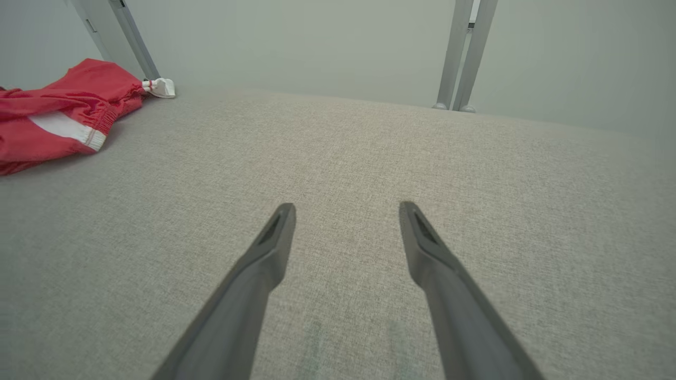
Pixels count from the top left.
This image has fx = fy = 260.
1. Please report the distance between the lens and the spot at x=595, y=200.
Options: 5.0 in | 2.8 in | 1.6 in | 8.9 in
8.9 in
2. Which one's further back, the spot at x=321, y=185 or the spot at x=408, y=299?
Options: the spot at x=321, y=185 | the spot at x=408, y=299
the spot at x=321, y=185
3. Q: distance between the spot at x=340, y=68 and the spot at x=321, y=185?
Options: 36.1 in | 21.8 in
21.8 in
